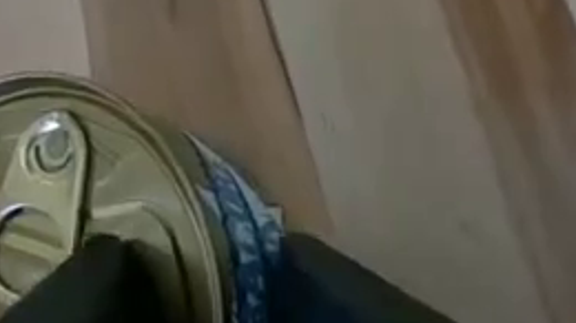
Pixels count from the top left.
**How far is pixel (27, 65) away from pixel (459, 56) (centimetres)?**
8 cm

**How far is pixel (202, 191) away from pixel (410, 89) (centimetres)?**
3 cm

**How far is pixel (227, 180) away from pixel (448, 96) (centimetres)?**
3 cm

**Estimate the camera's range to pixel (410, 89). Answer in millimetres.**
102 mm

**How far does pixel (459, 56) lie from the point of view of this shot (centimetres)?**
10 cm

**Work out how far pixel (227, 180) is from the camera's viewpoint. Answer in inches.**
4 in

